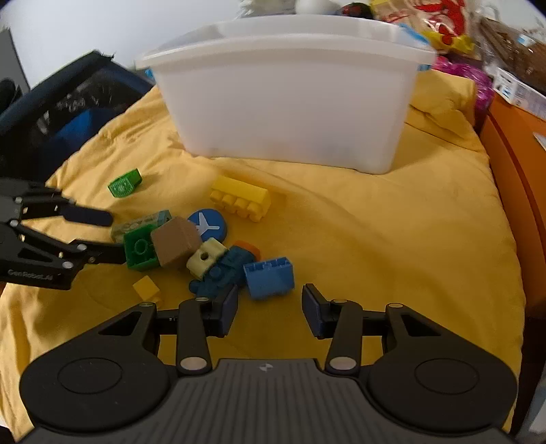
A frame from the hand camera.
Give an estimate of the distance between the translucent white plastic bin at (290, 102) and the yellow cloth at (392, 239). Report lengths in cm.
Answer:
About 14.4 centimeters
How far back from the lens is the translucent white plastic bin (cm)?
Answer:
About 20.1 centimeters
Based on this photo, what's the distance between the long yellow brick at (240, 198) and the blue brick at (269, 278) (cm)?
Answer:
About 7.7 centimeters
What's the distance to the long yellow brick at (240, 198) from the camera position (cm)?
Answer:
About 21.2 centimeters
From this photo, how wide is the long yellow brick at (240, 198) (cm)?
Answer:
About 2.9 centimeters
